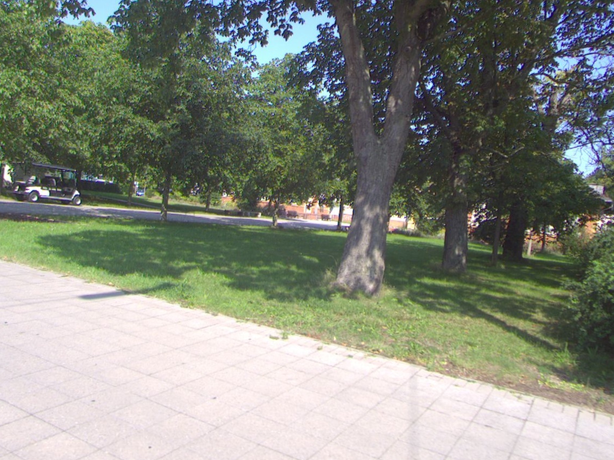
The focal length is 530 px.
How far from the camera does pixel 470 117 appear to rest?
13.5 metres

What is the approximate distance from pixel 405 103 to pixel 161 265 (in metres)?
4.82

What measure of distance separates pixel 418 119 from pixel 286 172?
39.9ft

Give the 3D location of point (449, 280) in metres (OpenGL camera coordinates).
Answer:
(3.23, -1.09, -12.16)

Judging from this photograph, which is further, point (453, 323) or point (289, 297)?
point (289, 297)

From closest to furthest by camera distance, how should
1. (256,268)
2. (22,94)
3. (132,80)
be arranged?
(256,268), (22,94), (132,80)

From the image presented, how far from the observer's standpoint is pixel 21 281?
6723 mm

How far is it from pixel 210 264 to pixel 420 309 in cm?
429

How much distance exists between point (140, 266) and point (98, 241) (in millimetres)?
3518

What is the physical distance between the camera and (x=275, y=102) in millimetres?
28579

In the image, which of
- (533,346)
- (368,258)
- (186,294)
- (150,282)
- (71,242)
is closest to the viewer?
(533,346)

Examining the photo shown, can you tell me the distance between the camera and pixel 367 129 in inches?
315

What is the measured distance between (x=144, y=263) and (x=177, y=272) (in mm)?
930

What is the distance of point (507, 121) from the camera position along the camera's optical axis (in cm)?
1470

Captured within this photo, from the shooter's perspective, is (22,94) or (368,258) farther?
(22,94)

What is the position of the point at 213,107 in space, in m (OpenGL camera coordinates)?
(-3.64, 4.61, -20.61)

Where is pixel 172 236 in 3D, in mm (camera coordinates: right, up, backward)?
(-3804, -177, -14985)

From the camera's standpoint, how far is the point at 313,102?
1600 centimetres

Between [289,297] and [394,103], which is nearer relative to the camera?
[289,297]

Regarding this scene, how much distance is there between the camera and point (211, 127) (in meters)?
19.9

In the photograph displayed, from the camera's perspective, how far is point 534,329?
286 inches

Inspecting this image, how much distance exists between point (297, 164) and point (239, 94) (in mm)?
6737

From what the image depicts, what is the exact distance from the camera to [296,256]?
1362cm
